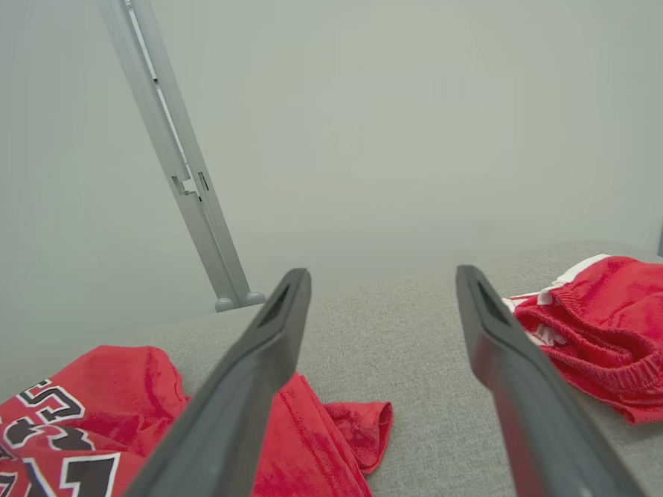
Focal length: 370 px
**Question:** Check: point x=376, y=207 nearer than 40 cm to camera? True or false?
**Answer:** false

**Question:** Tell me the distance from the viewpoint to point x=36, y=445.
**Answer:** about 22 cm

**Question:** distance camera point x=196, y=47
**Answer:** about 62 cm

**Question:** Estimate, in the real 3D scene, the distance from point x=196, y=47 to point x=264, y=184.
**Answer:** about 25 cm

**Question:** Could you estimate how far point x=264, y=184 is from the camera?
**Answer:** about 71 cm

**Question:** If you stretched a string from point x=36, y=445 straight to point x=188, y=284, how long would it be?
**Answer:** about 59 cm

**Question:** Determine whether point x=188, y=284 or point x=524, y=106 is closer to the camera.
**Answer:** point x=524, y=106

